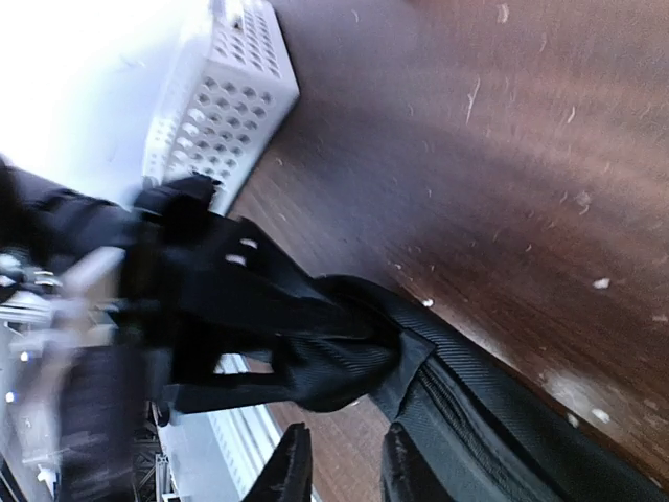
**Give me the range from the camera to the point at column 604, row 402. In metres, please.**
0.082 m from the camera.

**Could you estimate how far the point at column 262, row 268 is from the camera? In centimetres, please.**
Close to 15.6 cm.

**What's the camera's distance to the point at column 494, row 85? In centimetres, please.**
Maybe 12.4 cm.

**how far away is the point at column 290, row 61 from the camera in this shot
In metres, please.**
I'd estimate 0.280 m.

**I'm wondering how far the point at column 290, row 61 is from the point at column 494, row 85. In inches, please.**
approx 8.4 in

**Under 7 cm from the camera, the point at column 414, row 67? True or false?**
False

